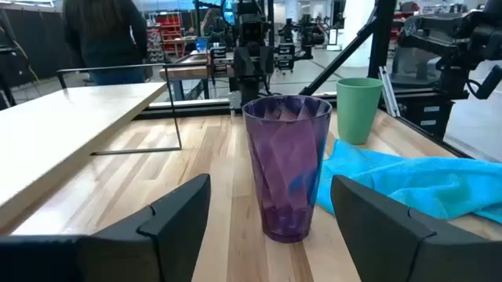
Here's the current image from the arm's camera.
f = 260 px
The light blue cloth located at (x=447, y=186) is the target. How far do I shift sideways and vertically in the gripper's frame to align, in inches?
In the gripper frame, pointing the fingers straight at the light blue cloth located at (x=447, y=186) calls for a shift of 9.7 inches to the right and 4.4 inches down.
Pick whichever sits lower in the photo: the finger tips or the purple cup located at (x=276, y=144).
In the photo, the finger tips appear lower than the purple cup located at (x=276, y=144).
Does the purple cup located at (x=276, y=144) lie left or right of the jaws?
It's right for the purple cup located at (x=276, y=144).
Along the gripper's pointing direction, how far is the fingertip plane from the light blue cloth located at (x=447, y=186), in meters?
Around 0.197 meters forward.
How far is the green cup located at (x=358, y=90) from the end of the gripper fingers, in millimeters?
The green cup located at (x=358, y=90) is 417 millimeters away.
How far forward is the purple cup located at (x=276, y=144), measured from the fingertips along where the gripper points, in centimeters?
Approximately 12.8 centimeters.
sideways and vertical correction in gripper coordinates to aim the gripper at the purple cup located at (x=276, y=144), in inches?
The in-plane displacement from the gripper axis to the purple cup located at (x=276, y=144) amounts to 0.5 inches to the right and 1.1 inches down.
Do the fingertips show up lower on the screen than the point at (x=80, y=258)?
No.
